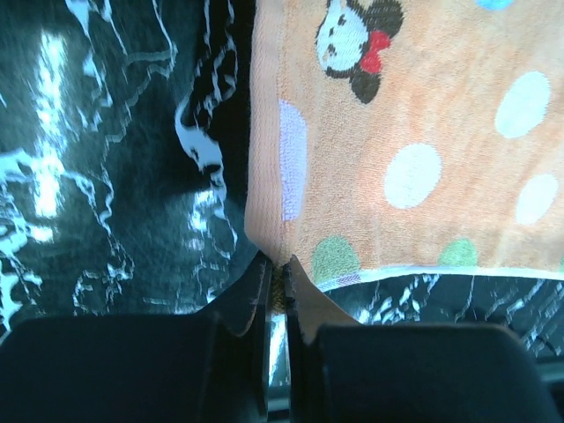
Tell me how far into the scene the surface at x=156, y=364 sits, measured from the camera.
3.7 cm

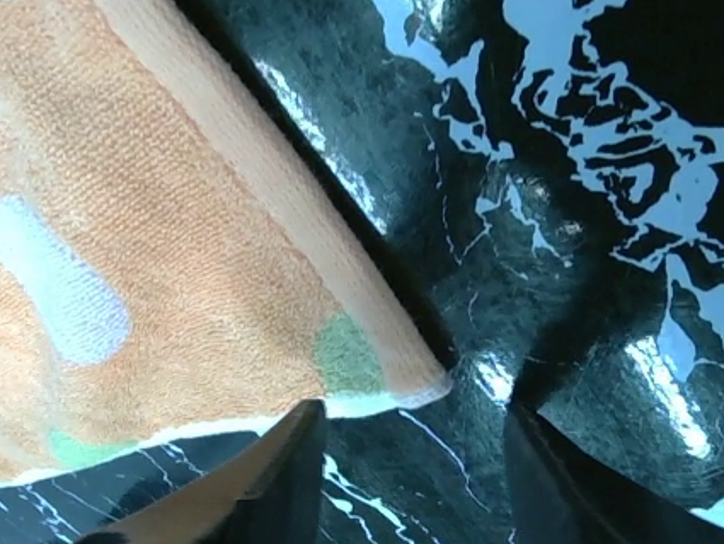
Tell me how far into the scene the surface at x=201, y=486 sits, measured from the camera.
9.6 cm

